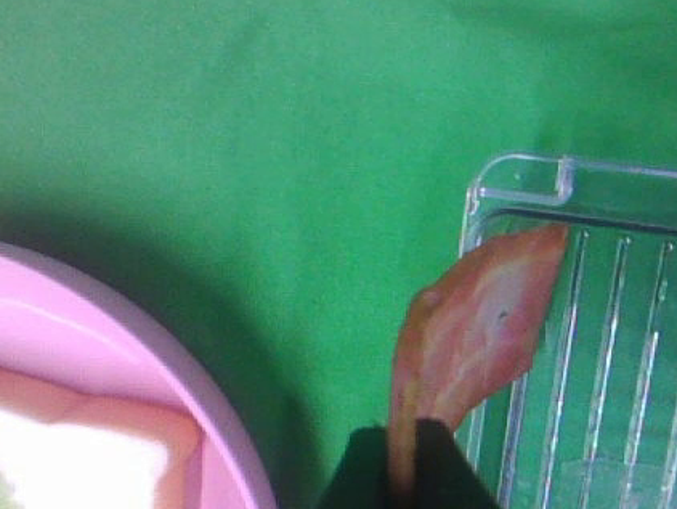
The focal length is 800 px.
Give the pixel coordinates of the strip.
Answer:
(482, 339)

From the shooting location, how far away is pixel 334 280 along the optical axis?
9.47 inches

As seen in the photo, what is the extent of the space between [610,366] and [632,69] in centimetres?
8.1

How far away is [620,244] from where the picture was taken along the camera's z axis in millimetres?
217

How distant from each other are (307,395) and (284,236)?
0.163 feet

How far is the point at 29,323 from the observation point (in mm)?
259

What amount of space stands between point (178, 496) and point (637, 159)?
16.4 centimetres

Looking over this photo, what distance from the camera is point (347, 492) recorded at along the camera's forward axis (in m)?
0.095

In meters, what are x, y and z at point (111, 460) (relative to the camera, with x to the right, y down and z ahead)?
(-0.065, 0.059, 0.234)

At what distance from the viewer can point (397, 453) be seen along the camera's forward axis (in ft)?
0.345

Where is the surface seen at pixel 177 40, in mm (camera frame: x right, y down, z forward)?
(-47, -63, 243)

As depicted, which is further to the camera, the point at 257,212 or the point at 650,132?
the point at 257,212

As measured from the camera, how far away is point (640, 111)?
211 millimetres

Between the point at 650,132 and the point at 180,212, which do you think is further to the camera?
the point at 180,212

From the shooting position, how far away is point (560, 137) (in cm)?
21.7

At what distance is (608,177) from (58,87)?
0.166m

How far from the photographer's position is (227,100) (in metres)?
0.242

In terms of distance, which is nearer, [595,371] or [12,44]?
[595,371]
